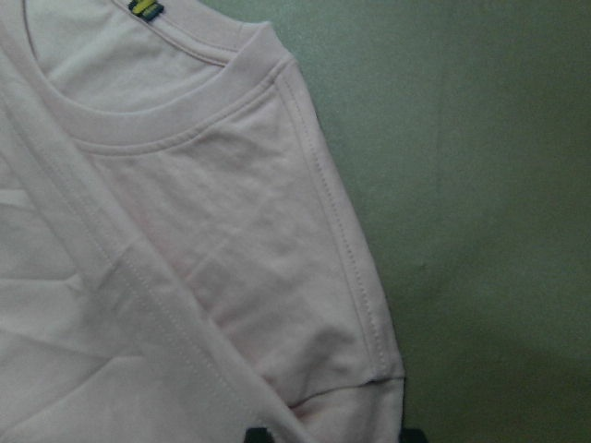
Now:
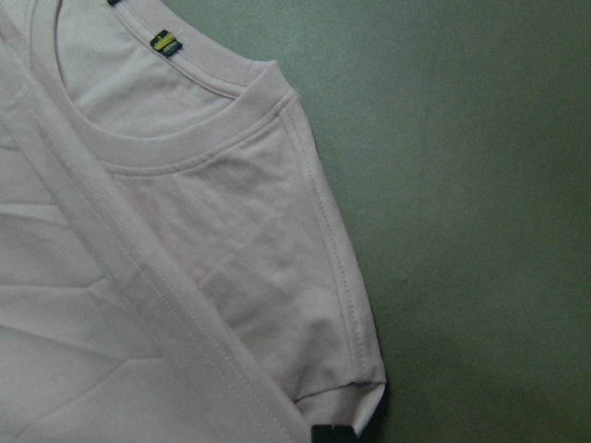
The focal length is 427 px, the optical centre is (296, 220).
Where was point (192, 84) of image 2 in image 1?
[176, 51]
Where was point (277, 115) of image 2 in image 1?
[272, 83]
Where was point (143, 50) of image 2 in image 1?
[121, 15]
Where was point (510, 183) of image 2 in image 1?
[539, 153]
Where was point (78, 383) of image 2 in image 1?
[58, 387]
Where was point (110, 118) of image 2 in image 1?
[86, 92]
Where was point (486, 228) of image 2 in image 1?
[513, 205]
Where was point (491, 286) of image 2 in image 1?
[521, 271]
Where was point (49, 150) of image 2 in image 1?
[19, 129]
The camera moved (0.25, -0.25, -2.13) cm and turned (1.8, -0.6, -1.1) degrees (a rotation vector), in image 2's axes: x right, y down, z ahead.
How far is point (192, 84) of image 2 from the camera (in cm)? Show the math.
Match in image 1: (176, 51)
Lens distortion: small
Without the rotation = (176, 51) rotated by (-1.8, 0.6, 1.1) degrees = (185, 65)
Disparity in y = 65 - 84 = -19 px
Pixels from centre = 65 - 220 = -155 px
Depth = (focal length * move down - pixels from centre * move ahead) / disparity = (427 * (-0.25) - (-155) * (-2.13)) / (-19) = (-106.75 - 330.15) / (-19) = -436.9 / (-19) = 23.0 cm
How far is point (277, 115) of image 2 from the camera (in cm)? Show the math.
Match in image 1: (272, 83)
Lens distortion: small
Without the rotation = (272, 83) rotated by (-1.8, 0.6, 1.1) degrees = (279, 97)
Disparity in y = 97 - 115 = -18 px
Pixels from centre = 97 - 220 = -123 px
Depth = (focal length * move down - pixels from centre * move ahead) / disparity = (427 * (-0.25) - (-123) * (-2.13)) / (-18) = (-106.75 - 261.99) / (-18) = -368.74 / (-18) = 20.5 cm
